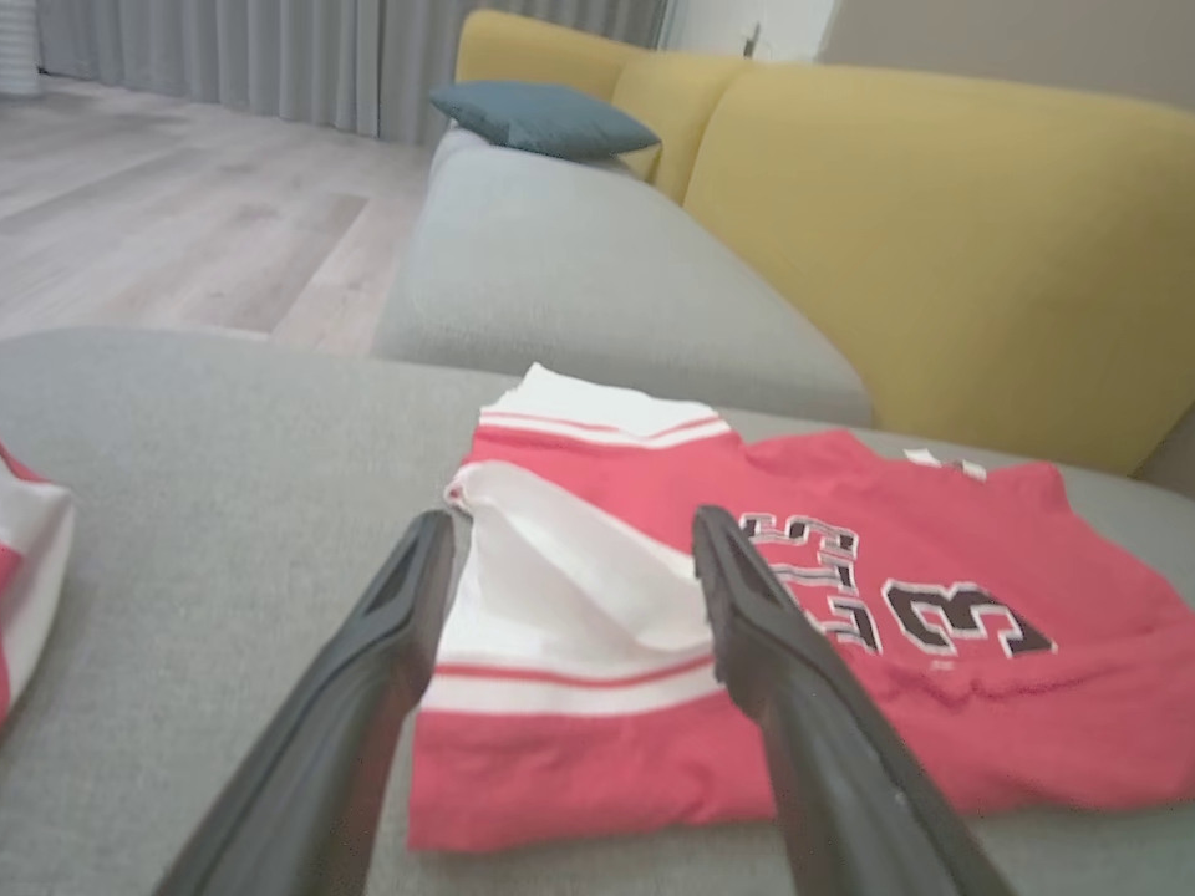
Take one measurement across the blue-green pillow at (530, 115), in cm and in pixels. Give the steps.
Real size ~ 64.2 cm
Opposite edges: (431, 95), (659, 141)
Size in pixels = sqrt((659 - 431)**2 + (141 - 95)**2) = 233 px
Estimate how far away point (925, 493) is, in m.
0.387
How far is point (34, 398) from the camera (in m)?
0.306
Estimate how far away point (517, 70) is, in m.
2.447
